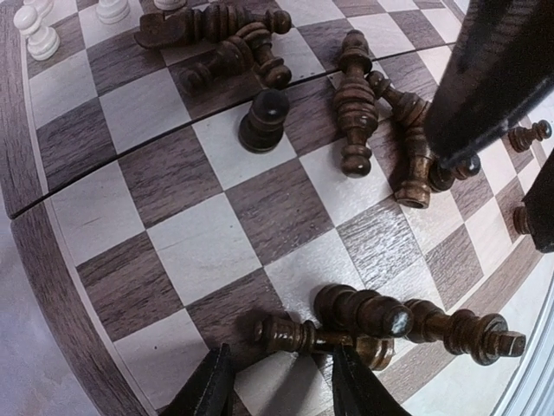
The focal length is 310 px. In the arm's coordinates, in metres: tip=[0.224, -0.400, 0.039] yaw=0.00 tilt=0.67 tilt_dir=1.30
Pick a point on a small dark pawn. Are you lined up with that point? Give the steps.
Small dark pawn: at (231, 60)
Going straight down, the gripper lands at: (277, 354)
Error right in the image ~ -0.018 m
Error up in the image ~ 0.105 m
Image right, in the arm's axes = (cos(yaw), sin(yaw)) = (cos(0.00), sin(0.00)) = (1.000, 0.000)
Image up, in the arm's axes = (-sin(yaw), cos(yaw)) = (0.000, 1.000)
Move = error right * image right + error up * image up = -0.018 * (1.000, 0.000) + 0.105 * (0.000, 1.000) = (-0.018, 0.105) m
New position = tip + move = (0.224, -0.400) + (-0.018, 0.105) = (0.206, -0.295) m
Distance to move = sqrt((-0.018)**2 + 0.105**2) = 0.107 m
Lined up (within 0.02 m)? 0.107 >= 0.02, so no
